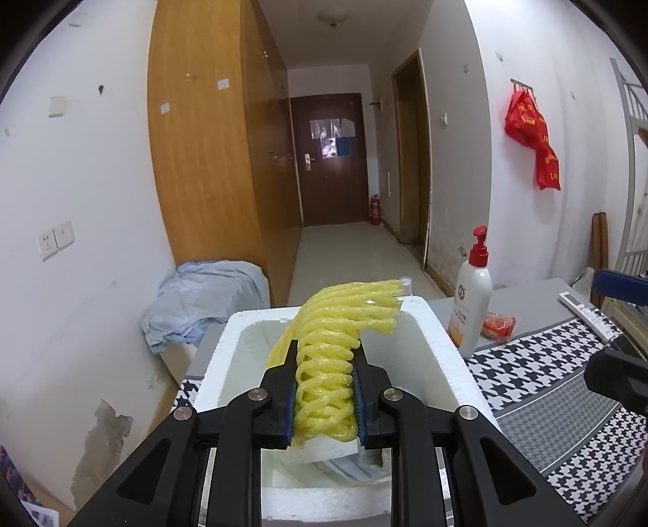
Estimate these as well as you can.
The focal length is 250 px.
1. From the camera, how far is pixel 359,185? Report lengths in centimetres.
353.1 centimetres
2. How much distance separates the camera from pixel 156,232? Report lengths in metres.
1.136 metres
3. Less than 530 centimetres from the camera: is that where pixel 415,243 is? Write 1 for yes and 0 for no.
1
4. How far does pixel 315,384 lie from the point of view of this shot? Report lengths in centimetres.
8.2 centimetres
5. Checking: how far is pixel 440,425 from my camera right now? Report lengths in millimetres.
66 millimetres
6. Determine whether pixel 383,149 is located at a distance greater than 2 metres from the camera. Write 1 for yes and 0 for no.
1
